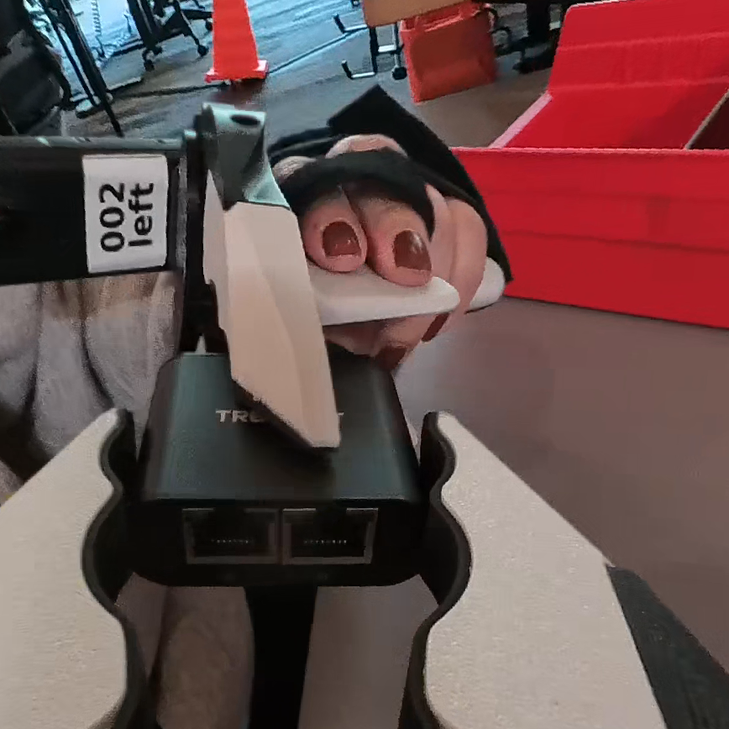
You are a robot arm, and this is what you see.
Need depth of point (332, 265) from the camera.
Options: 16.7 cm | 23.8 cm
16.7 cm
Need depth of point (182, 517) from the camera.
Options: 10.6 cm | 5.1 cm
10.6 cm
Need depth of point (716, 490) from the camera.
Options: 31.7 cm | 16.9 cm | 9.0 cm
31.7 cm
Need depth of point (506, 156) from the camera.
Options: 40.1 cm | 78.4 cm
40.1 cm
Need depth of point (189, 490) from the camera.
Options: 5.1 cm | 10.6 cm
10.6 cm
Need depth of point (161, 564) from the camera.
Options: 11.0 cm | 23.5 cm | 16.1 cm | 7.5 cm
11.0 cm
